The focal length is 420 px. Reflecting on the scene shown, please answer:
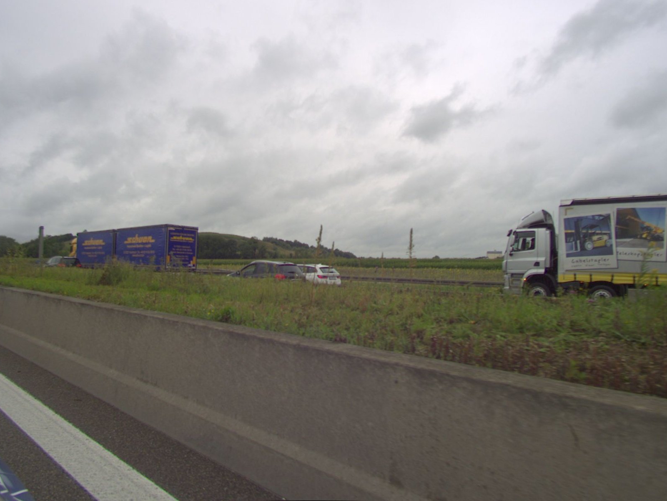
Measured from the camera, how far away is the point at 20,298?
21.2 feet

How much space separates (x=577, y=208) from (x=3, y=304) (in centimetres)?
1722

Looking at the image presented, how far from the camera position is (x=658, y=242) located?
10.0ft

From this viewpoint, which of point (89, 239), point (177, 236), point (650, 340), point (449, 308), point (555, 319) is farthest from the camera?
point (89, 239)

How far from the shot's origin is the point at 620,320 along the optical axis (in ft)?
11.0

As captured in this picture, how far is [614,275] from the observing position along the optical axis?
15.0 meters

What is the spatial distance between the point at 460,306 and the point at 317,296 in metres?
1.93

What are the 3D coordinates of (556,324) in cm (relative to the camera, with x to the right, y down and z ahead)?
(171, 55, 328)

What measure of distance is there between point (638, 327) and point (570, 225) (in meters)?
14.4

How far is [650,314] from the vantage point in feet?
11.9

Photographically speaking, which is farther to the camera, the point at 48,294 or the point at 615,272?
the point at 615,272

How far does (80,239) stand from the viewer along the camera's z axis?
124 ft

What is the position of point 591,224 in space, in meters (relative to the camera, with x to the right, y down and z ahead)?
(9.28, -0.91, 15.43)

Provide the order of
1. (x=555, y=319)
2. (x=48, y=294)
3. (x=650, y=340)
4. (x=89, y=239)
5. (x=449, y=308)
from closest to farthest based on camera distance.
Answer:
(x=650, y=340) → (x=555, y=319) → (x=449, y=308) → (x=48, y=294) → (x=89, y=239)

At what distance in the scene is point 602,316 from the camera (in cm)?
352

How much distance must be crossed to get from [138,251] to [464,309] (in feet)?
102

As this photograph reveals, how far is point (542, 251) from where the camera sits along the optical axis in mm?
16364

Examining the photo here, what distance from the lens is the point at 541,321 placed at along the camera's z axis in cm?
341

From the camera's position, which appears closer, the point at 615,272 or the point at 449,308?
the point at 449,308

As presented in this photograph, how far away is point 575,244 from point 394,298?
1418 centimetres

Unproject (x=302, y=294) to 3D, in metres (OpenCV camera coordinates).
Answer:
(-0.43, 0.57, 5.58)

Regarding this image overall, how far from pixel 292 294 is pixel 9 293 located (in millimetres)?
5150
